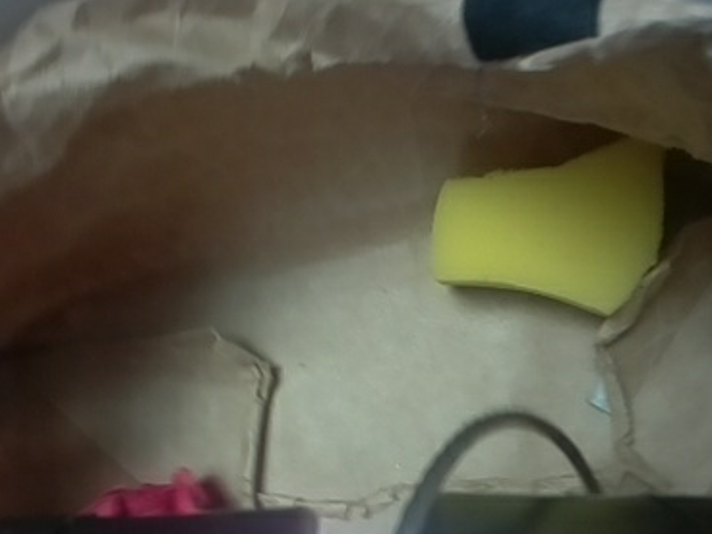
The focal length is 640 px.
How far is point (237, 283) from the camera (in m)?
0.20
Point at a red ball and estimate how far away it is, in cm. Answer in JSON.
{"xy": [161, 494], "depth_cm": 16.1}
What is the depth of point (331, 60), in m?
0.11
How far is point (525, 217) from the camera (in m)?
0.15
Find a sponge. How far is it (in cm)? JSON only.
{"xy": [552, 225], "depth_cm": 14.9}
